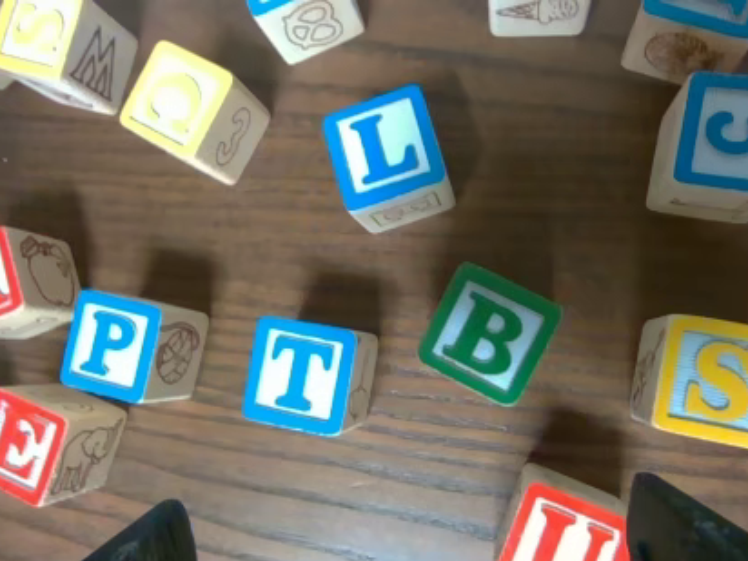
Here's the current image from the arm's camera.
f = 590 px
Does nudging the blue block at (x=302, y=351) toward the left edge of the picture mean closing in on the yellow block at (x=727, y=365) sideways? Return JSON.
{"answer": "no"}
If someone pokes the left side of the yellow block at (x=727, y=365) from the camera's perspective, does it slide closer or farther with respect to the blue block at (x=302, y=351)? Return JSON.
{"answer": "farther"}
